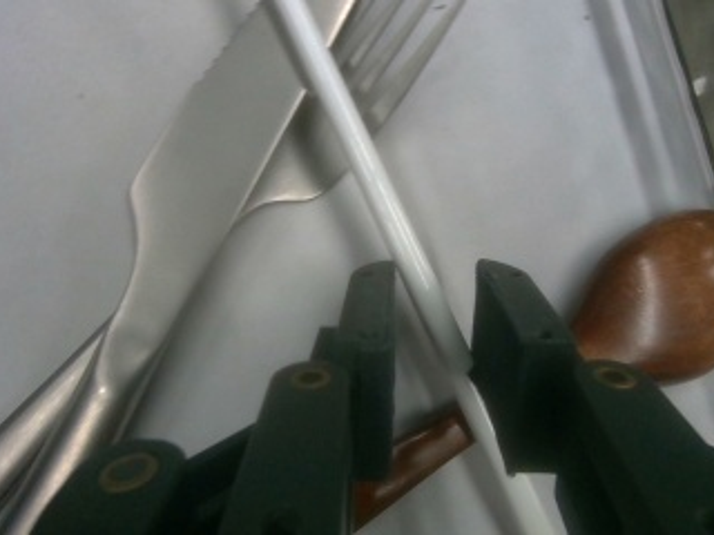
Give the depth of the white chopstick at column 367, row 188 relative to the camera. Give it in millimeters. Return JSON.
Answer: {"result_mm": 109}
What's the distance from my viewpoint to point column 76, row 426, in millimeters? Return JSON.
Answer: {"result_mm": 96}
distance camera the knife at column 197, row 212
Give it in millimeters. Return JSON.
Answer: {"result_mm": 99}
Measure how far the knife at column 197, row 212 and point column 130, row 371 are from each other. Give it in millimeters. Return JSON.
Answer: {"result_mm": 33}
